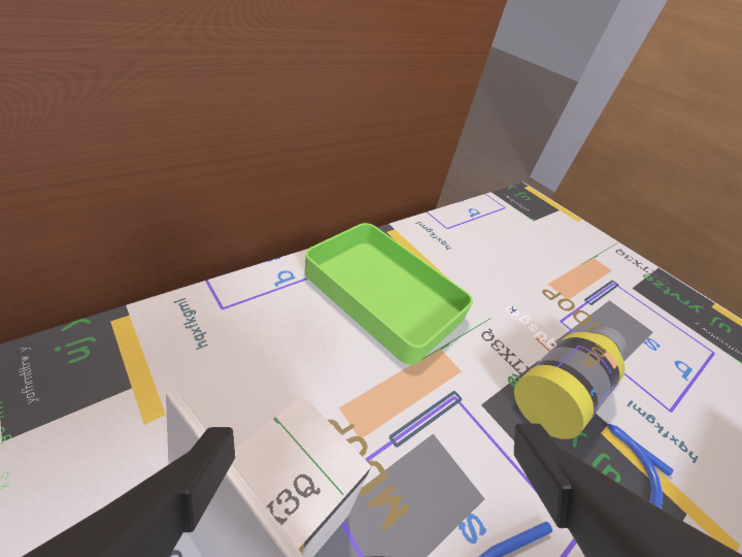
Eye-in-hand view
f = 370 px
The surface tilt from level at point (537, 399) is 90 degrees.
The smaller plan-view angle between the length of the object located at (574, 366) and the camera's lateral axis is 40 degrees.
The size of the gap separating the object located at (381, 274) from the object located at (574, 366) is 6 cm.
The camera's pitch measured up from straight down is 47 degrees.
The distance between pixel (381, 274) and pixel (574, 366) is 17 cm.
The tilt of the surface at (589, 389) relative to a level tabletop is 27 degrees.
